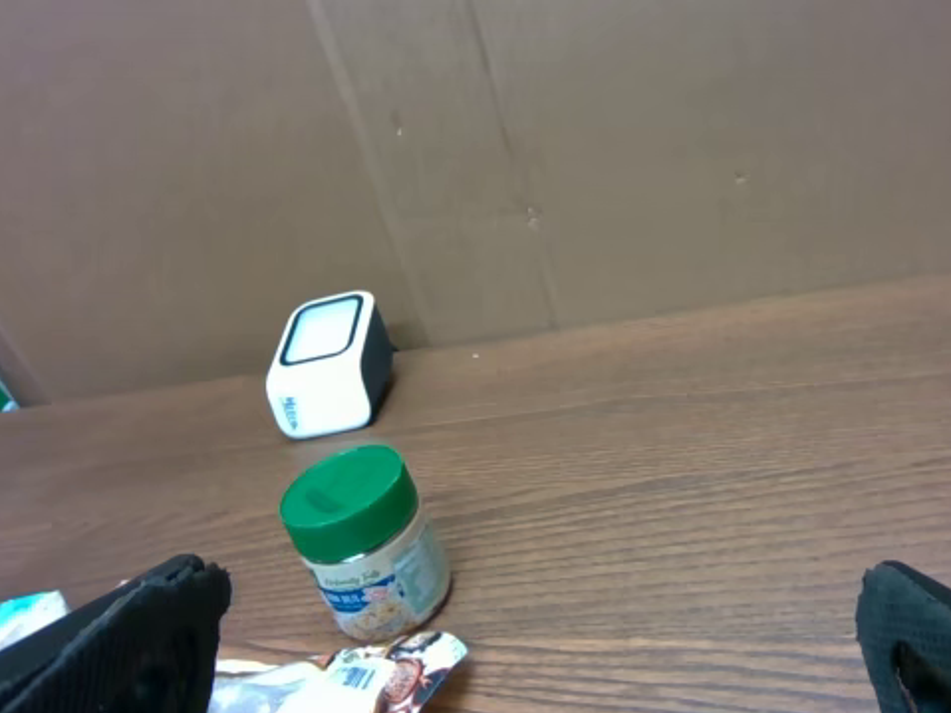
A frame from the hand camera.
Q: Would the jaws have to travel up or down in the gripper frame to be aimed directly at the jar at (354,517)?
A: down
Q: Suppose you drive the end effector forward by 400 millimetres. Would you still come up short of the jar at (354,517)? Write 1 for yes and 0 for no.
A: 0
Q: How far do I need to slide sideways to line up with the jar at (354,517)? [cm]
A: 9.6 centimetres left
